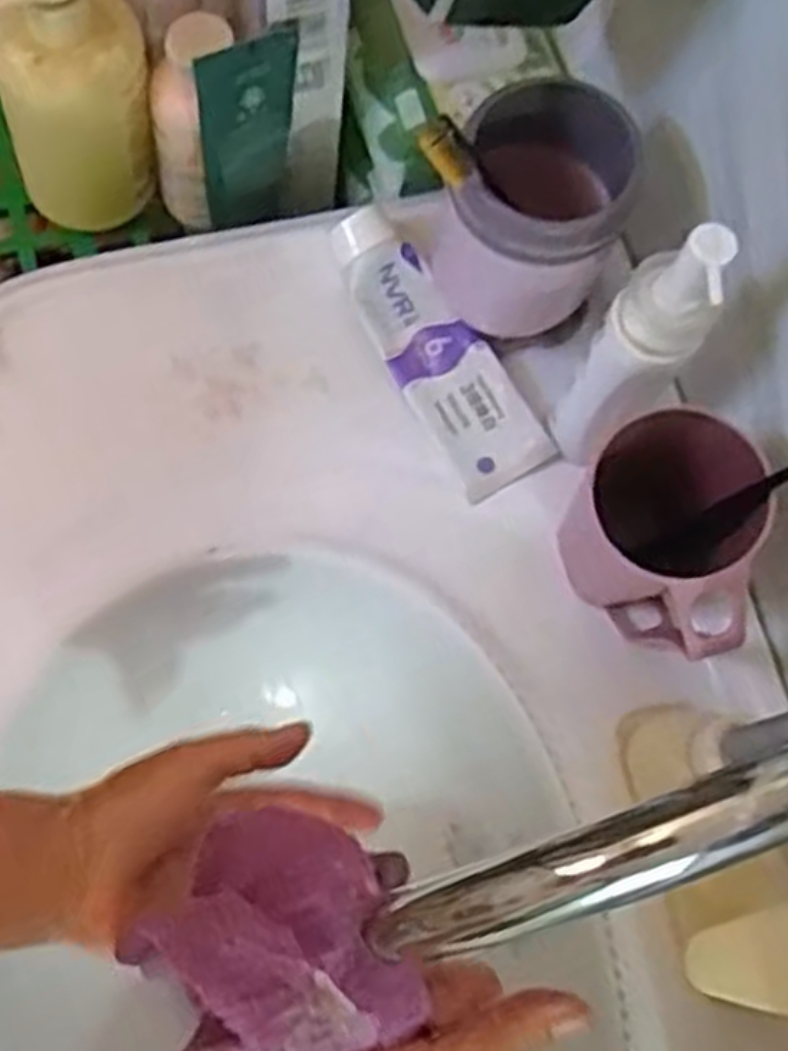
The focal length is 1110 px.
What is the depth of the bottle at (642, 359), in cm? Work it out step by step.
Edge pixels: (729, 229), (561, 454)
Real size ≈ 12.9 cm
Size in the image = sqrt((729 - 561)^2 + (454 - 229)^2) = 281 px
Distance = focal length * real size / size in the image = 1110 * 12.9 / 281 = 51.0 cm
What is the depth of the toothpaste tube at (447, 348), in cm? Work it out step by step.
Edge pixels: (348, 215), (517, 481)
Real size ≈ 17.1 cm
Size in the image = sqrt((517 - 348)^2 + (481 - 215)^2) = 315 px
Distance = focal length * real size / size in the image = 1110 * 17.1 / 315 = 60.3 cm
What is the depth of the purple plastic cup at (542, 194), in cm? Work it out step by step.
Edge pixels: (530, 79), (530, 339)
Real size ≈ 12.8 cm
Size in the image = 339 - 79 = 260 px
Distance = focal length * real size / size in the image = 1110 * 12.8 / 260 = 54.6 cm
